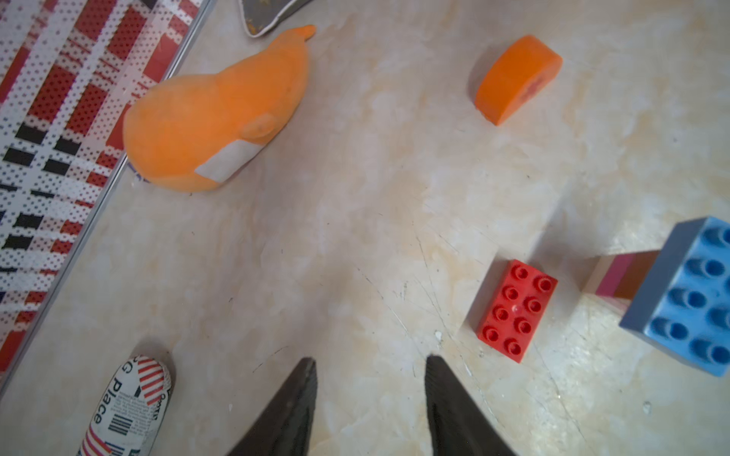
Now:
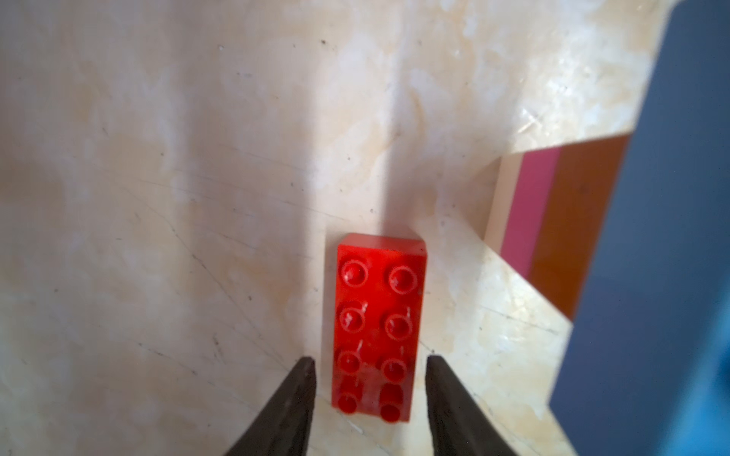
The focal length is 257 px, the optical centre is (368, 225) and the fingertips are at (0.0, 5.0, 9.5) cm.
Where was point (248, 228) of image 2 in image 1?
[454, 236]
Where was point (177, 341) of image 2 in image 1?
[382, 276]
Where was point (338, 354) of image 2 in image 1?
[496, 309]
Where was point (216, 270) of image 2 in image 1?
[425, 249]
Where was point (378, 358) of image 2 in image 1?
[517, 318]
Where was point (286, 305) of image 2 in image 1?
[456, 282]
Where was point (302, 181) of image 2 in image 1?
[493, 227]
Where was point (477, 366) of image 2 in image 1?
[558, 360]
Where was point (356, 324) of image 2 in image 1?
[513, 296]
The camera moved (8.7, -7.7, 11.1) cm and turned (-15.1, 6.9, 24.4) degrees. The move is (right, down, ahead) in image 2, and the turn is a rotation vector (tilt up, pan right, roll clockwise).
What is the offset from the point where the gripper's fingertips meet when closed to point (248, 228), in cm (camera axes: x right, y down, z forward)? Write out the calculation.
Same point in image 1: (454, 236)
Lens distortion: small
With the camera's turn undone = (454, 236) rotated by (15.1, -6.9, -24.4) degrees = (407, 139)
Shift in x = 407 - 248 = 159 px
Pixels from centre = 407 - 368 = 39 px
Depth = (focal length * move right - pixels from centre * move ahead) / shift = (257 * 8.7 - 39 * 11.1) / 159 = (2235.9 - 432.9) / 159 = 1803 / 159 = 11.3 cm
Right of the camera = (x - centre x) * depth / focal length = (248 - 368) * 11.3 / 257 = -5.3 cm
Down from the camera = (y - centre y) * depth / focal length = (228 - 225) * 11.3 / 257 = 0.1 cm
From the fingertips = (right, down, depth) - fingertips = (-5.3, 0.1, 11.3) - (0.0, 5.0, 9.5) = (-5.3, -4.9, 1.8) cm
Would the fingertips close on that exact spot? no
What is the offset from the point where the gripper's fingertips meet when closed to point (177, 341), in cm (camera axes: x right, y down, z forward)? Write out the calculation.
Same point in image 1: (382, 276)
Lens distortion: small
With the camera's turn undone = (382, 276) rotated by (15.1, -6.9, -24.4) degrees = (357, 206)
Shift in x = 357 - 177 = 180 px
Pixels from centre = 357 - 368 = -11 px
Depth = (focal length * move right - pixels from centre * move ahead) / shift = (257 * 8.7 - (-11) * 11.1) / 180 = (2235.9 - (-122.1)) / 180 = 2358 / 180 = 13.1 cm
Right of the camera ~ -9.8 cm
Down from the camera ~ 5.6 cm
From the fingertips = (right, down, depth) - fingertips = (-9.8, 5.6, 13.1) - (0.0, 5.0, 9.5) = (-9.8, 0.6, 3.6) cm
Would the fingertips close on that exact spot? no
